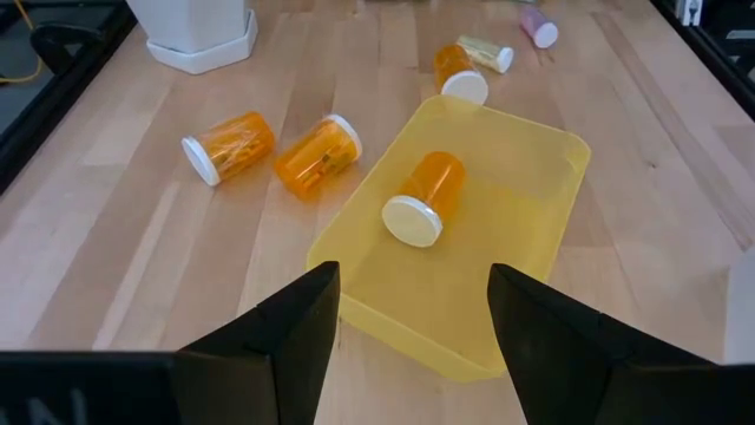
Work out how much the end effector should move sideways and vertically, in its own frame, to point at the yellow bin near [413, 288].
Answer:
right 0.013 meters and down 0.088 meters
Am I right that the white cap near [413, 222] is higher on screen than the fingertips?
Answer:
yes
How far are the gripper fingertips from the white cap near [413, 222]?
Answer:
about 0.170 meters
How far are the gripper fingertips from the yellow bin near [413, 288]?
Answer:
about 0.172 meters
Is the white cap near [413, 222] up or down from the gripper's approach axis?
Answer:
down
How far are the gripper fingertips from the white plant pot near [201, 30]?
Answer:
about 0.434 meters
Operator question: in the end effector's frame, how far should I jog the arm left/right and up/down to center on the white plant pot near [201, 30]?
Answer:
left 0.210 meters and up 0.106 meters
